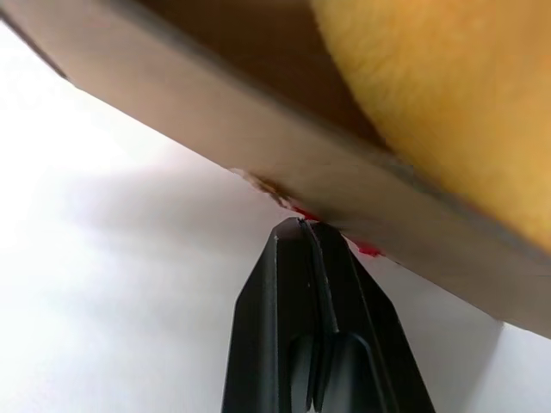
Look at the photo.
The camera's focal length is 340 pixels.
I'm trying to figure out if the point at (122, 391) or the point at (238, 336) is closer to the camera. Which? Reply in plain English.
When the point at (122, 391) and the point at (238, 336) are compared by distance to the camera, the closer is the point at (238, 336).
farther from camera: the point at (198, 67) than the point at (136, 244)? Reply YES or NO.
NO.
the depth at the point at (145, 233) in cm? Reply in plain English.
The point at (145, 233) is at a depth of 10.6 centimeters.
How far is the point at (139, 377) from me, looking through this camera in cm? Reply in plain English.
The camera is separated from the point at (139, 377) by 9.2 centimeters.
Please report the distance between the lens and the point at (164, 39). (in cm) Reply in plain English.
In camera coordinates, the point at (164, 39) has a depth of 6.1 centimeters.
